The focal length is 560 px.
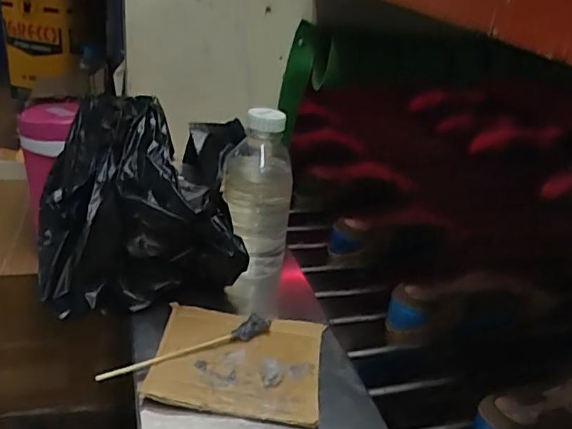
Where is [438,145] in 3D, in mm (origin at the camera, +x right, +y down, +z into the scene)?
(406, -184, 1508)

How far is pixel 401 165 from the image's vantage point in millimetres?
1480

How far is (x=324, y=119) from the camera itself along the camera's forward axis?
4.359 ft

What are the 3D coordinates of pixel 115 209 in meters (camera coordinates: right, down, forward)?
(-0.185, -0.005, 0.595)

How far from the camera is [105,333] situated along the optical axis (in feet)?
2.909

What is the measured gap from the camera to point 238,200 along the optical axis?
2.310 feet

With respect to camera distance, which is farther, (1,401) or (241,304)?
(1,401)

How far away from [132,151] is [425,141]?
1.051 m

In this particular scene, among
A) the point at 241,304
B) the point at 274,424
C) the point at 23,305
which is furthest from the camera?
the point at 23,305

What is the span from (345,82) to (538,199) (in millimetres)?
550

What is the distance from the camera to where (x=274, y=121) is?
0.673 m

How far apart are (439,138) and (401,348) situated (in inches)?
35.70

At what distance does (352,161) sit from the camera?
1.100 meters

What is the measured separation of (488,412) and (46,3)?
1620 mm

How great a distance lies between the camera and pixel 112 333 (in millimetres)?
888

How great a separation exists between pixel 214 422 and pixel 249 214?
0.277m

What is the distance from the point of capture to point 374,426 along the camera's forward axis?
22.34 inches

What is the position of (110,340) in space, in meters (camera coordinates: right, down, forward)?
(-0.286, 0.206, 0.894)

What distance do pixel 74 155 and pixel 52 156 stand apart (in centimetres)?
16.6

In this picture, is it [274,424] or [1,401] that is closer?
[274,424]

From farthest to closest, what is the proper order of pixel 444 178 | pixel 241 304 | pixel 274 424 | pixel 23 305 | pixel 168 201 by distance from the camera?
pixel 444 178
pixel 23 305
pixel 241 304
pixel 168 201
pixel 274 424

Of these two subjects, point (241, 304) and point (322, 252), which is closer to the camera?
point (241, 304)

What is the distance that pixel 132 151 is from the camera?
60.6 cm
